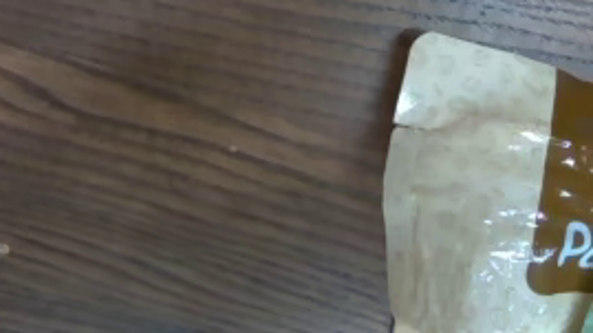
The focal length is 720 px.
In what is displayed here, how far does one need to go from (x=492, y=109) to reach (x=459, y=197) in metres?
0.027

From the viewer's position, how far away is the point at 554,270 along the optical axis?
0.617 ft

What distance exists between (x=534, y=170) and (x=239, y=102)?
0.091 metres

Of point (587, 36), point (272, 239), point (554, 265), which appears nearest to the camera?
point (554, 265)

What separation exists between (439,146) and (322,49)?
0.050m

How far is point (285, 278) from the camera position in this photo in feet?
0.773

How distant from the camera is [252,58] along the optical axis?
0.221 metres

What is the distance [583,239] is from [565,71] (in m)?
0.050

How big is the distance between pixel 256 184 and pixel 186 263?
0.034 m

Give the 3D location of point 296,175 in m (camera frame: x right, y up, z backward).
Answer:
(0.001, -0.003, -0.228)

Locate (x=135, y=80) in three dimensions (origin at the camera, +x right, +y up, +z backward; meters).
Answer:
(-0.045, 0.025, -0.226)

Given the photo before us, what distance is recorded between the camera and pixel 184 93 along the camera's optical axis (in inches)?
8.86

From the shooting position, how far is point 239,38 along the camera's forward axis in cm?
22.0

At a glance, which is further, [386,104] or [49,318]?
[49,318]

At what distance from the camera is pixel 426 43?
0.196 metres

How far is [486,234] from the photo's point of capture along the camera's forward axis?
18.8 centimetres

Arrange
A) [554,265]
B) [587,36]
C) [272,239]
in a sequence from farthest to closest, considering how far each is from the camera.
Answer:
[272,239] → [587,36] → [554,265]

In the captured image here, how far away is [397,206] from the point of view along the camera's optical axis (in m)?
0.198

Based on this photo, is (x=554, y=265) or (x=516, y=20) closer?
(x=554, y=265)

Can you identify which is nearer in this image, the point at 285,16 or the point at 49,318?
the point at 285,16

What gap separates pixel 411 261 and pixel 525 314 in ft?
0.116

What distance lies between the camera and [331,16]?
0.710 feet

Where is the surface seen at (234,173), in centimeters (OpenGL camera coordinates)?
(-1.8, -0.2, -22.9)
